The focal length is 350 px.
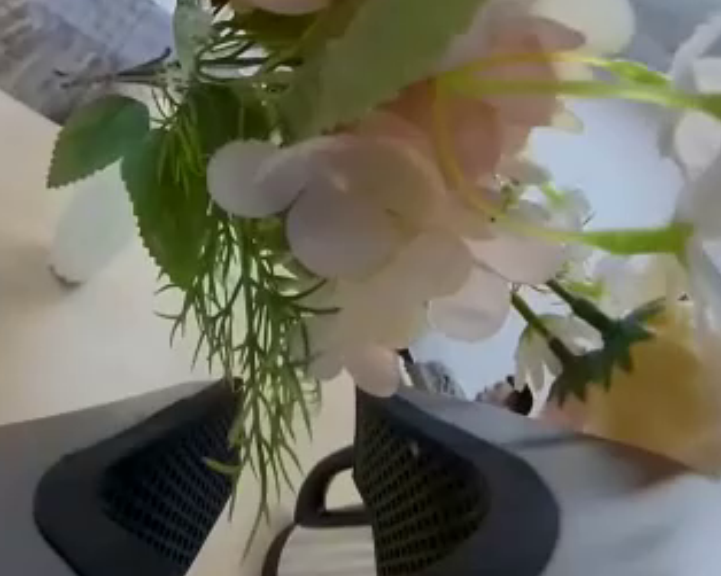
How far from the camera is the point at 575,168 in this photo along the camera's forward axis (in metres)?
2.442

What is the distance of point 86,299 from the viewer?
0.780 feet

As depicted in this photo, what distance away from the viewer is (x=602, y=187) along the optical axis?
2297 mm

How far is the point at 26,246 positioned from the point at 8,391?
0.122m

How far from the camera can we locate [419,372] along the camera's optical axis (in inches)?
98.66

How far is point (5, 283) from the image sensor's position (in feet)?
0.584

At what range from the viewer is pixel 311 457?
37.9cm

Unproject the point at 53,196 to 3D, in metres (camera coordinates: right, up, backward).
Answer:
(-0.289, 0.076, -0.242)

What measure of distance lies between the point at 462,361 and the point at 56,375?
2.677m

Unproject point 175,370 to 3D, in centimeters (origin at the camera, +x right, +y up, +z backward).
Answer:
(-16.4, -8.1, -29.0)

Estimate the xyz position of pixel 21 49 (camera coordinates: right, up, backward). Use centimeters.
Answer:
(-170.0, 115.7, -96.0)

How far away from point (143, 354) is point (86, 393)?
0.214ft

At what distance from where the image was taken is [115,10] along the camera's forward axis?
2.484 feet

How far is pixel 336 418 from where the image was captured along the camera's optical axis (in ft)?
1.518

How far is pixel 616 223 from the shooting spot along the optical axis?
7.198 ft
